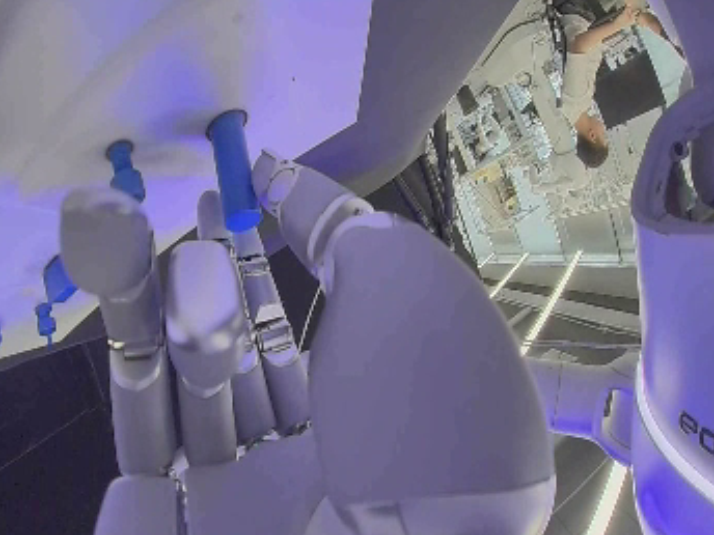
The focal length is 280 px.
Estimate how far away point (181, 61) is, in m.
0.081
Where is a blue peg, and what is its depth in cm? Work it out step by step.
Location: (231, 171)
Opposite edges: (224, 113), (242, 232)
Apparent span = sqrt((242 - 224)^2 + (232 - 113)^2) = 120 px
Actual span ≈ 4.6 cm
Distance = focal length * actual span / apparent span = 280 * 4.6 / 120 = 10.7 cm
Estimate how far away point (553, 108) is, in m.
2.090
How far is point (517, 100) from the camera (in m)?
2.472
